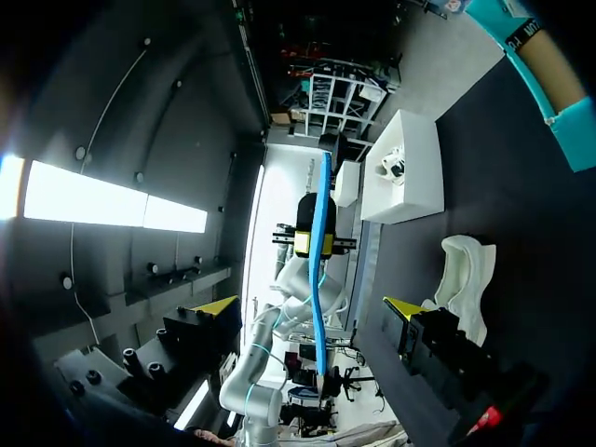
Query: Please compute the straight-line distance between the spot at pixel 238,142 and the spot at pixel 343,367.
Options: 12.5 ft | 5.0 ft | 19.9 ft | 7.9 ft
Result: 19.9 ft
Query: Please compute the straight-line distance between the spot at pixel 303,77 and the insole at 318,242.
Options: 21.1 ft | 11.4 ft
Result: 11.4 ft
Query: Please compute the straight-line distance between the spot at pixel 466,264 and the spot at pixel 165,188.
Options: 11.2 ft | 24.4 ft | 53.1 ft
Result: 11.2 ft
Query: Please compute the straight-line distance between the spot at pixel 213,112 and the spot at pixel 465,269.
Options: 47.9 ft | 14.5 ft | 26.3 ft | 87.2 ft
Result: 14.5 ft
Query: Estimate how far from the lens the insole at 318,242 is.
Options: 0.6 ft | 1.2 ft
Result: 0.6 ft
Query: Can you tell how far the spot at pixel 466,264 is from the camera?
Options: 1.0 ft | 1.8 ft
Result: 1.0 ft
